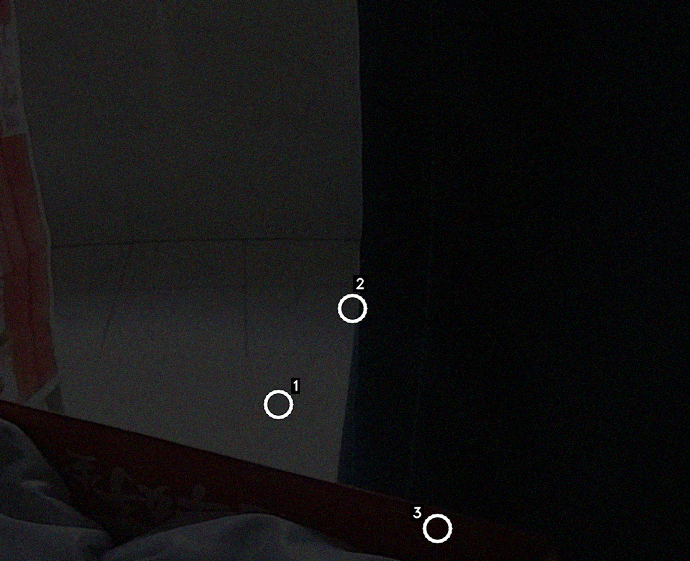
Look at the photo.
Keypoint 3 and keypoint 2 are 4.9 feet apart.
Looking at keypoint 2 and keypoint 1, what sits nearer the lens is keypoint 1.
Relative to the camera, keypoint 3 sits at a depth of 0.8 feet.
